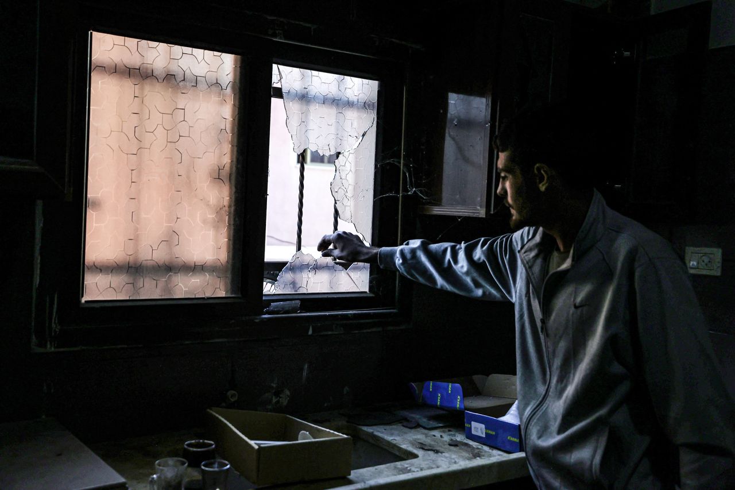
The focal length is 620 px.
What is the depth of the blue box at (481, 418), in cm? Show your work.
Edges: (409, 386), (516, 386)
Real size ≈ 34.6 cm
Size in the image = 516 − 409 = 107 px
Distance from the camera = focal length × real size ÷ size in the image = 620 × 34.6 ÷ 107 = 200.5 cm
